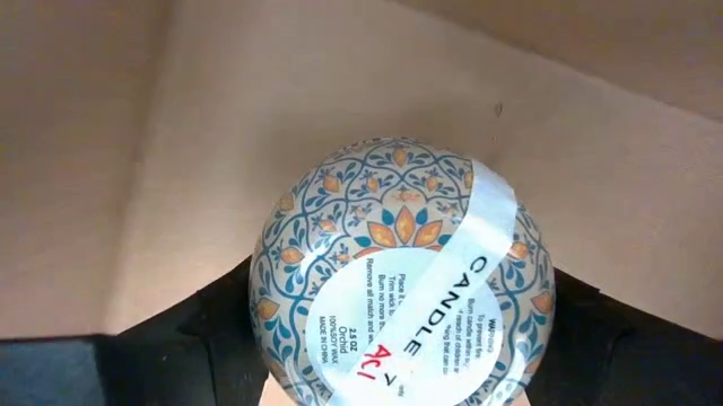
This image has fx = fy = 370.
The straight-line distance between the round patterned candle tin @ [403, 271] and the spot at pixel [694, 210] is 14.4 cm.
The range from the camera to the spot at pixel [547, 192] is 14.4 cm.
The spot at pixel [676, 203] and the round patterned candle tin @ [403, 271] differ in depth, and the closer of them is the round patterned candle tin @ [403, 271].
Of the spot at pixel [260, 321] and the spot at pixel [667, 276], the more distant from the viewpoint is the spot at pixel [667, 276].
